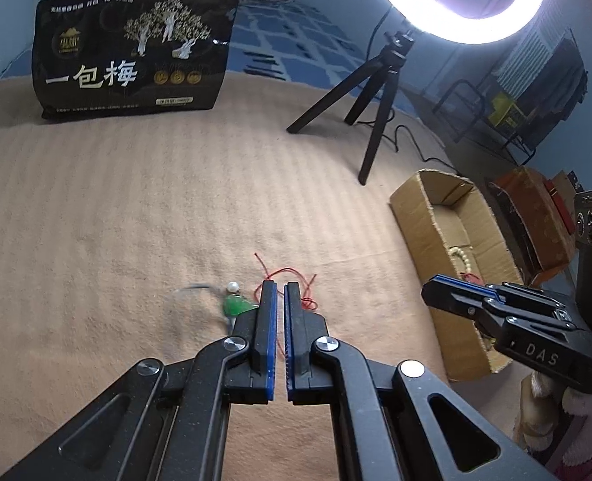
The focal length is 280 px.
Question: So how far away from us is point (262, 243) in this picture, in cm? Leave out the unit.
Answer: 25.2

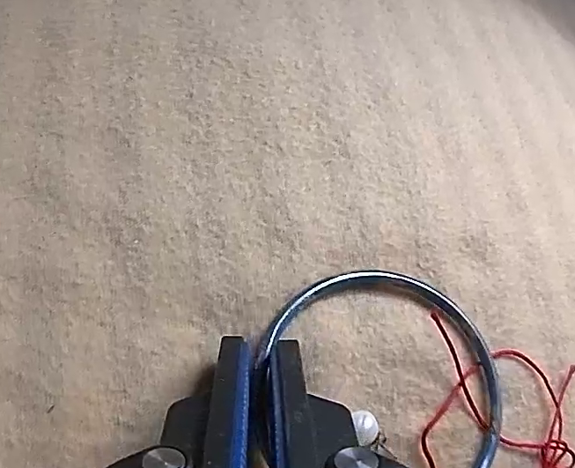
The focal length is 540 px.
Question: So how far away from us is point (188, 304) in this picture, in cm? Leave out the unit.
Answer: 12.8

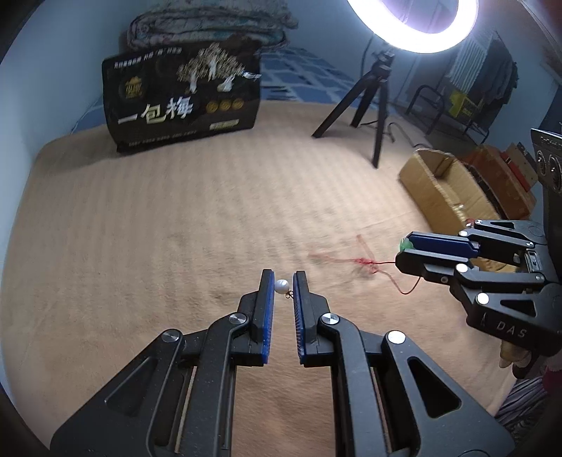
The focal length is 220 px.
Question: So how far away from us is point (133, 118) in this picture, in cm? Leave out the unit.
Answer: 22.0

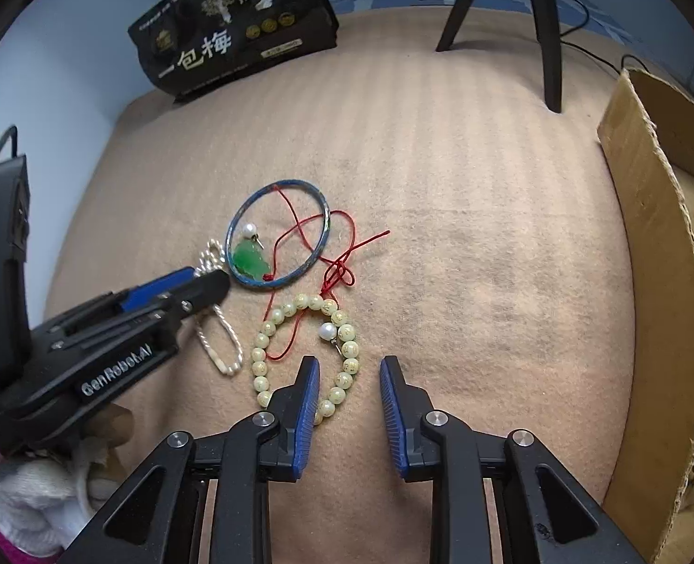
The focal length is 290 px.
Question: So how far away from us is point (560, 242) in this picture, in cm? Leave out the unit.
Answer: 11.3

